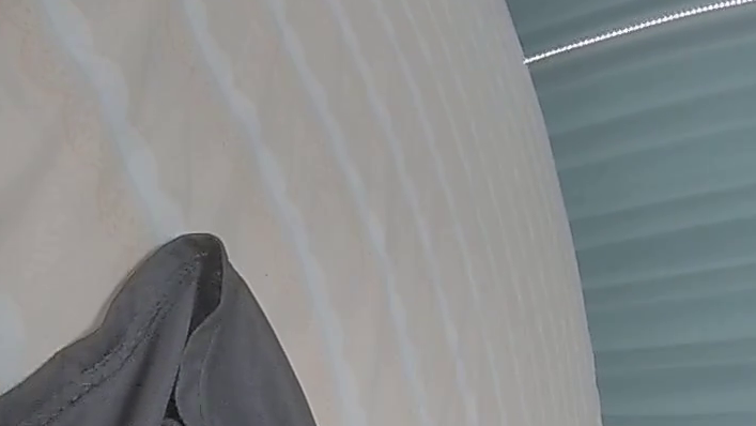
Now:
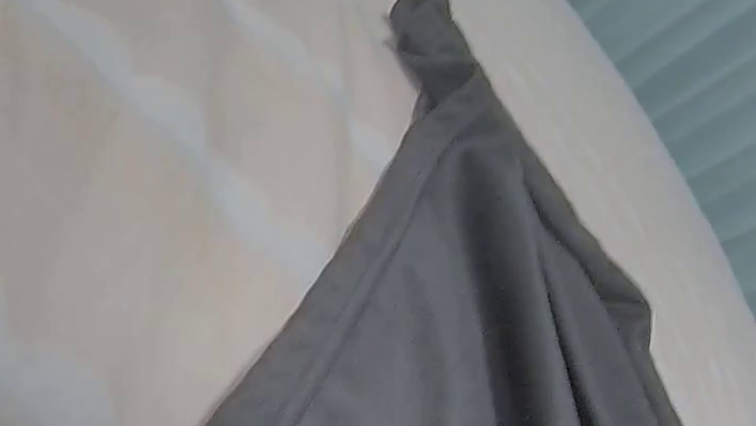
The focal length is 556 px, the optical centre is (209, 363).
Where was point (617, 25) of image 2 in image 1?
[596, 183]
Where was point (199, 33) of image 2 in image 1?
out of view
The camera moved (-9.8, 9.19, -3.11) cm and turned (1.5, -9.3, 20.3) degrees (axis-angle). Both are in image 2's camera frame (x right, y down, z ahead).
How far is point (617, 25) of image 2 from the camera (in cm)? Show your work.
Match in image 1: (596, 183)
Lens distortion: too large to triangulate
Estimated depth ≈ 103.1 cm
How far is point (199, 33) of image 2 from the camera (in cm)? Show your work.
Match in image 1: out of view, so can't triangulate
Estimated depth ≈ 16.4 cm
